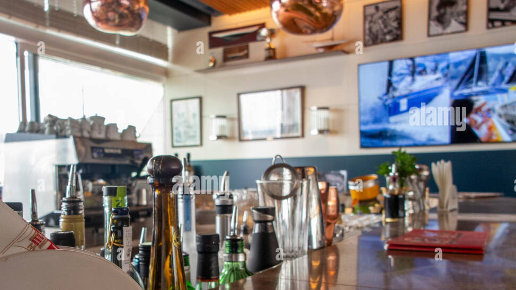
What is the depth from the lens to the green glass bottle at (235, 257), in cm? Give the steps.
Edges: (234, 235), (234, 281)
Real size across the view ≈ 10.6 cm
Size in the image = 281 − 235 = 46 px
Focal length ≈ 490 px
Depth = focal length × real size / size in the image = 490 × 10.6 / 46 = 112.9 cm
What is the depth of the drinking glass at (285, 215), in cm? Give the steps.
Edges: (282, 180), (284, 258)
Real size across the view ≈ 22.2 cm
Size in the image = √((284 − 282)² + (258 − 180)²) = 78 px
Depth = focal length × real size / size in the image = 490 × 22.2 / 78 = 139.5 cm
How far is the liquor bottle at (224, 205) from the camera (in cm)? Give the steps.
Edges: (226, 171), (222, 248)
Real size across the view ≈ 21.3 cm
Size in the image = √((226 − 222)² + (248 − 171)²) = 77 px
Depth = focal length × real size / size in the image = 490 × 21.3 / 77 = 135.5 cm
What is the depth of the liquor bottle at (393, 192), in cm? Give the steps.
Edges: (393, 163), (395, 221)
Real size across the view ≈ 28.6 cm
Size in the image = √((395 − 393)² + (221 − 163)²) = 58 px
Depth = focal length × real size / size in the image = 490 × 28.6 / 58 = 241.6 cm
